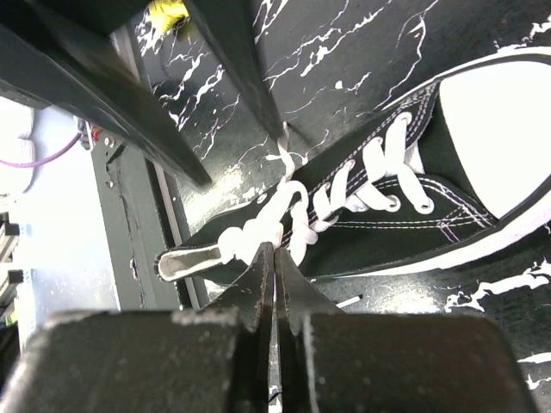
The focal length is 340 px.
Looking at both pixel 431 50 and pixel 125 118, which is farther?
pixel 431 50

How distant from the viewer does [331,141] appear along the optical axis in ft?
0.772

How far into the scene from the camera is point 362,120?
0.725 feet

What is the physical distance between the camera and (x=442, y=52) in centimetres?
19.1

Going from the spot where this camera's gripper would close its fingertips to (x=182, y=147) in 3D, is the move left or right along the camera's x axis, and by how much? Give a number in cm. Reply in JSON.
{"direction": "left", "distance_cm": 4.2}

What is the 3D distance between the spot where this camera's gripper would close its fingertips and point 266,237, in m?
0.017

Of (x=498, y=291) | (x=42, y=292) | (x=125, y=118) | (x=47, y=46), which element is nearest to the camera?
(x=47, y=46)

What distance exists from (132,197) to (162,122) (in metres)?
0.289

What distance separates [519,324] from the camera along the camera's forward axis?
0.536 feet

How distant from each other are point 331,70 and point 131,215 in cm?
29.3

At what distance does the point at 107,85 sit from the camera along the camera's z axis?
0.386 feet

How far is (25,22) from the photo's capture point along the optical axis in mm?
95

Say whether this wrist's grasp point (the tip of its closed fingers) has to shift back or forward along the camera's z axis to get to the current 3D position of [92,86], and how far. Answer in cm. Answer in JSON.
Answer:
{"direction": "back", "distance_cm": 4.1}

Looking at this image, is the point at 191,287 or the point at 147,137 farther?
the point at 191,287

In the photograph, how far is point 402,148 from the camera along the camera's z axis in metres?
0.153

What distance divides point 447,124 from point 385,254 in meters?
0.072

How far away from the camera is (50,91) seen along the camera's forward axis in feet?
0.341

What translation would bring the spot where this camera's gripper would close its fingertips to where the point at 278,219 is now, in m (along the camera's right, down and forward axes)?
(0.002, -0.015, 0.019)

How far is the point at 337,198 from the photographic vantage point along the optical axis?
0.164 m

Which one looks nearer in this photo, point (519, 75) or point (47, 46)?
point (47, 46)

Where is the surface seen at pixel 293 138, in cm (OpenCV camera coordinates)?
(1.1, -5.4, 25.7)

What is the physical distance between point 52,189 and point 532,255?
0.677 m

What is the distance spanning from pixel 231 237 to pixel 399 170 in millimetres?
97

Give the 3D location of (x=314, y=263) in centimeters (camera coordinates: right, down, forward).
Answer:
(2.2, 3.3, 20.5)

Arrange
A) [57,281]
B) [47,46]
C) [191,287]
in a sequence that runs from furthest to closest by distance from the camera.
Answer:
[57,281]
[191,287]
[47,46]

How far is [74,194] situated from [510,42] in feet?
1.854

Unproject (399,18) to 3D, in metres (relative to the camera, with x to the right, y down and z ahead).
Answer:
(0.075, -0.119, 0.207)
